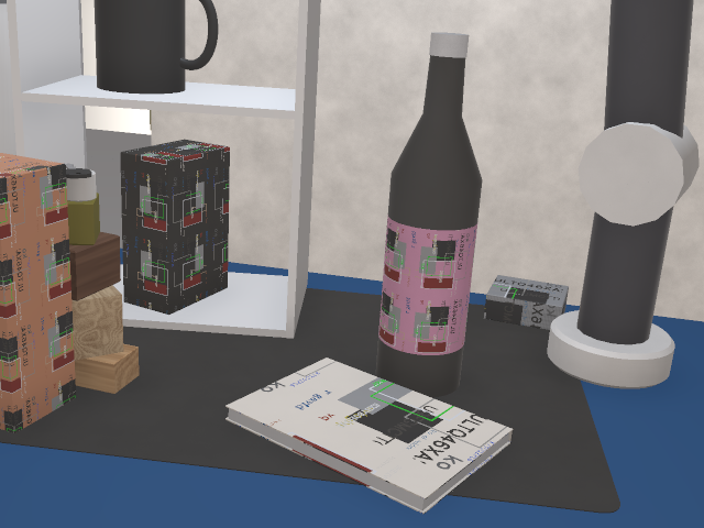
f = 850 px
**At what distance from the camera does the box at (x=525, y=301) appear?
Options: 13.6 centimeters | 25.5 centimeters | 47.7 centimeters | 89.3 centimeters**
89.3 centimeters

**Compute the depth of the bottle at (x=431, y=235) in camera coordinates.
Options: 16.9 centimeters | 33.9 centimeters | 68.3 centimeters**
68.3 centimeters

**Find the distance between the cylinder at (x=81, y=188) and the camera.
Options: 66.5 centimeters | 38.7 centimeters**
66.5 centimeters

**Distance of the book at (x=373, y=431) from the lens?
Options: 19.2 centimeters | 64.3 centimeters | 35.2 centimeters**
64.3 centimeters

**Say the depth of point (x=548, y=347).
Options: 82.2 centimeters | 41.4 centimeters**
82.2 centimeters

